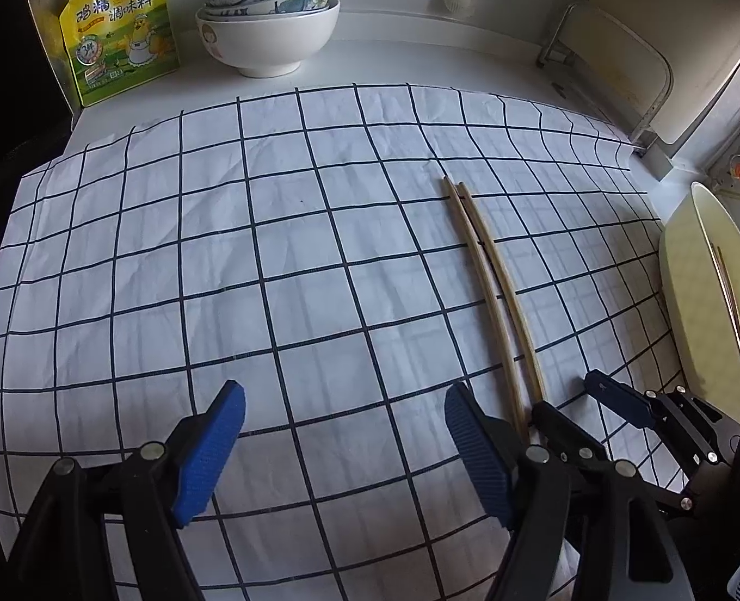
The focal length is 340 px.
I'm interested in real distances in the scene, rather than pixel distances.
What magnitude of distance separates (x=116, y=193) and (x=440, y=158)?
24.6 centimetres

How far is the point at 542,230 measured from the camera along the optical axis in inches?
9.04

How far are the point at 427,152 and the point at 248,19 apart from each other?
0.182 m

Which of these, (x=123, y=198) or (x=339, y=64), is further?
(x=339, y=64)

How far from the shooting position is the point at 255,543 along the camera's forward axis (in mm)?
120

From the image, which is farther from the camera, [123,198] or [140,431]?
[123,198]

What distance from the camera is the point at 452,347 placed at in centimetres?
17.8

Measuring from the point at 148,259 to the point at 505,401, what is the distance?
0.737 feet

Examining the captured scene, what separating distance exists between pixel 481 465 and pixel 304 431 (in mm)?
91

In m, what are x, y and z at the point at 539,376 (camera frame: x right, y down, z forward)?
(0.101, 0.045, 0.175)

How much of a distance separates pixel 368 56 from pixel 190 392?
0.376 meters

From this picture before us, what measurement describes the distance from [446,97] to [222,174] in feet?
0.652

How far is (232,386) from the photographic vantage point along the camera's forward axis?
0.352ft

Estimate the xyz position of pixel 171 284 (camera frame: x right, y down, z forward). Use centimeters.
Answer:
(-11.2, -0.9, 16.4)

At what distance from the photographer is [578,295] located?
211 mm

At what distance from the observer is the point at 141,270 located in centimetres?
16.4

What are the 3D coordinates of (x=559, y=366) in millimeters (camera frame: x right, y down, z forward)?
(122, 42, 185)

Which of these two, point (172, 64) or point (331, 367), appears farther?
point (172, 64)

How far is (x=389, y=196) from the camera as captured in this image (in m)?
0.213

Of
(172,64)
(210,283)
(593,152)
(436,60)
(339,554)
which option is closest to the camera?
(339,554)

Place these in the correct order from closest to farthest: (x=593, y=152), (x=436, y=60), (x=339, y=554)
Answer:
(x=339, y=554) < (x=593, y=152) < (x=436, y=60)

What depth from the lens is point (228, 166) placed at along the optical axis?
202 millimetres

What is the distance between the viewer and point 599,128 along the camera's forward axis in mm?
289
